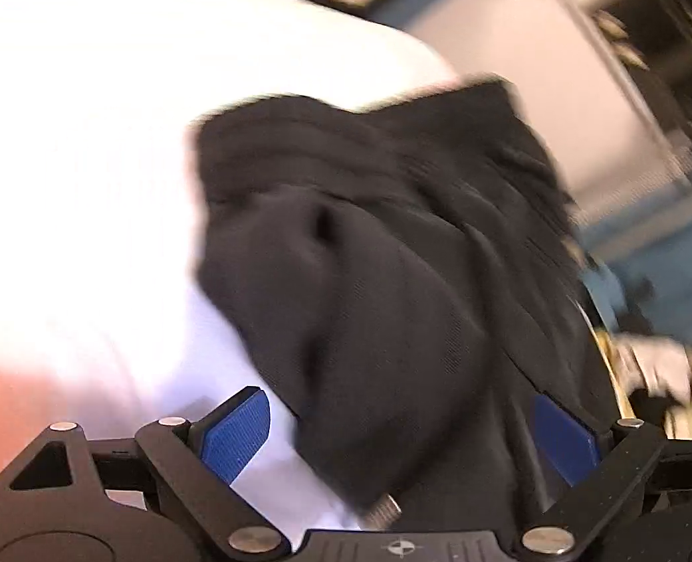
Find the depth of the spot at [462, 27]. Approximately 1.56 meters
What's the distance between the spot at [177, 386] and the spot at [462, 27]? Approximately 1.72 meters
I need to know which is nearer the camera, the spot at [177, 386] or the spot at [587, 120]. The spot at [177, 386]
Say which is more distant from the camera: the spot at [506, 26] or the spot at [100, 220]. The spot at [506, 26]
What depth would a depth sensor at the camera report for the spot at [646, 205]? Approximately 1.11 meters
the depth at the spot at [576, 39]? Approximately 1.36 meters
